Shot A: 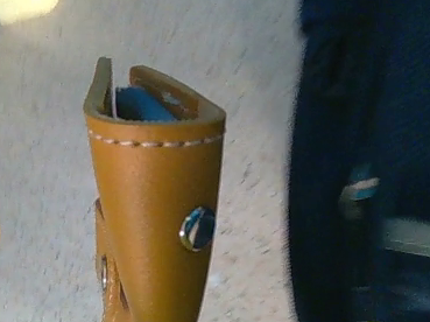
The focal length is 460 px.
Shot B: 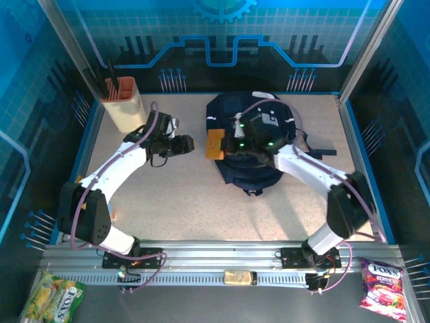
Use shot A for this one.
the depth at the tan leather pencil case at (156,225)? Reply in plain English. About 6.2 cm.
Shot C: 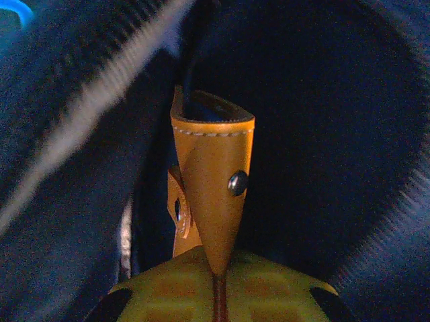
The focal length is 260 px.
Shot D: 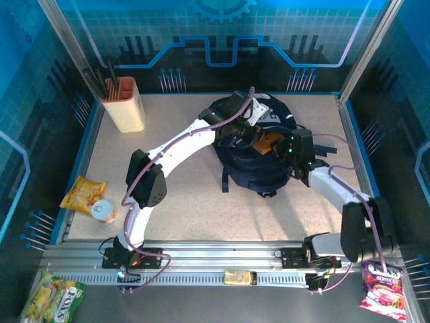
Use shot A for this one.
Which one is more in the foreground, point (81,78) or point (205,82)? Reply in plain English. Point (205,82) is closer.
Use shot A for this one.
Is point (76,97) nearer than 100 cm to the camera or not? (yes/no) Yes
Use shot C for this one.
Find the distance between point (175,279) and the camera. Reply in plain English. Maybe 6.9 cm.
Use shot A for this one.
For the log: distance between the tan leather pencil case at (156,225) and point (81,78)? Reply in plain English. That's roughly 36.6 cm.
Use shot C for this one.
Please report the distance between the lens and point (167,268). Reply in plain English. Point (167,268) sits about 7.4 cm away.
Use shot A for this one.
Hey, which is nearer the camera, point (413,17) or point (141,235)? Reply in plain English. Point (141,235), I think.
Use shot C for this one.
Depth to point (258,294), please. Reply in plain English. Roughly 6.0 cm from the viewpoint.
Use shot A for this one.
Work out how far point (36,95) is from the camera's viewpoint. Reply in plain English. Depth: 43.1 cm.
